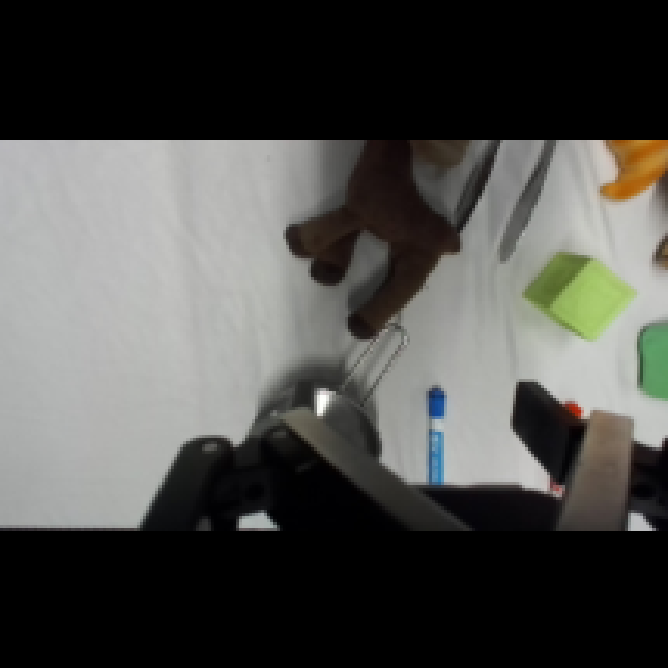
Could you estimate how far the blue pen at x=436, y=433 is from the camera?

Looks like 41 cm.

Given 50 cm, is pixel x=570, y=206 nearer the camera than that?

yes

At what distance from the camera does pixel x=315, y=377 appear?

Maybe 40 cm.

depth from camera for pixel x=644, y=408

Maybe 41 cm.

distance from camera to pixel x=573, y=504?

Estimated at 7 cm.

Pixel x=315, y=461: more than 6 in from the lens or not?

no

